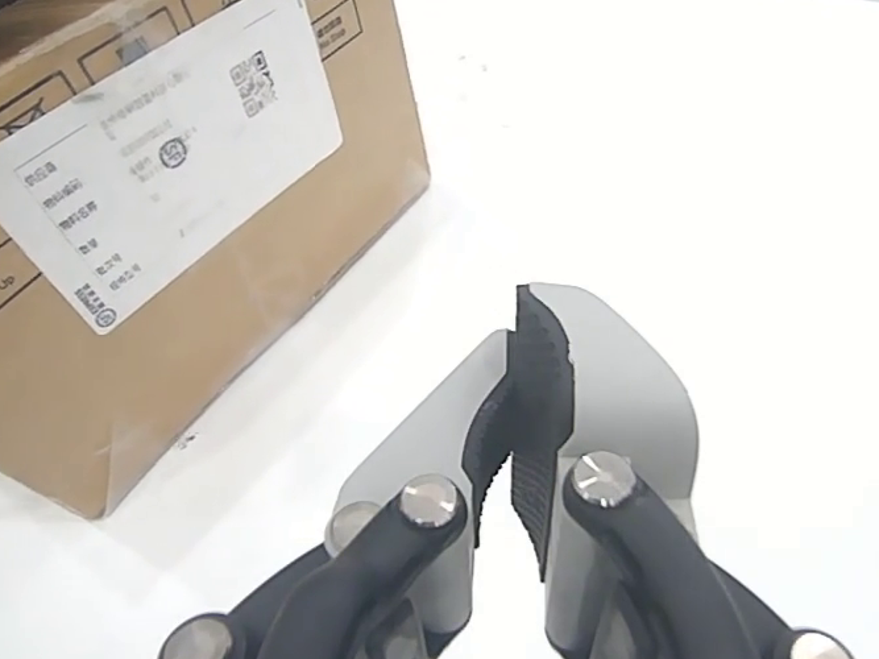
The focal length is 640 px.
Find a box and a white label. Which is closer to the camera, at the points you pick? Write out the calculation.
Box: at (63, 104), depth ~ 18.6 cm
White label: at (128, 182), depth ~ 21.4 cm
Depths: 18.6 < 21.4
Closer: box
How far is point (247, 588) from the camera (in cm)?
24.5
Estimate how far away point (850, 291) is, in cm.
31.0
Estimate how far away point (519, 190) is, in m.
0.360
